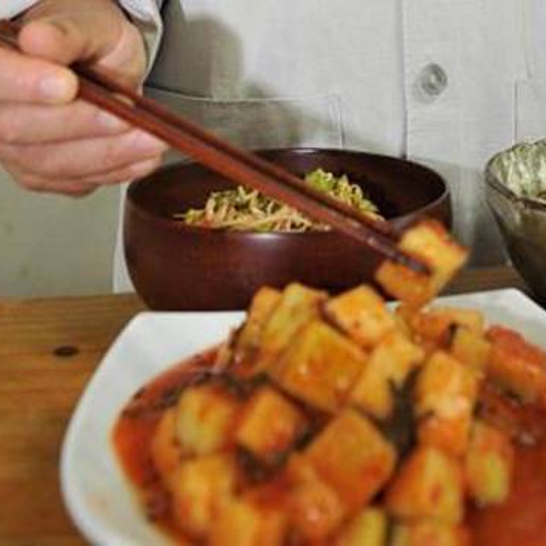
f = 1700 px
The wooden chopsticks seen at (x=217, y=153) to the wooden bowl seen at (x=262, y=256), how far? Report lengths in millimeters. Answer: 83
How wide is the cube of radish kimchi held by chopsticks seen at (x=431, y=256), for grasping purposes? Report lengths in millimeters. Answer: 24
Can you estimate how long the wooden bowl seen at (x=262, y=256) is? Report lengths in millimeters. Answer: 151
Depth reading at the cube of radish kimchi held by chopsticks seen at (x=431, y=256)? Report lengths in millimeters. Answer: 682
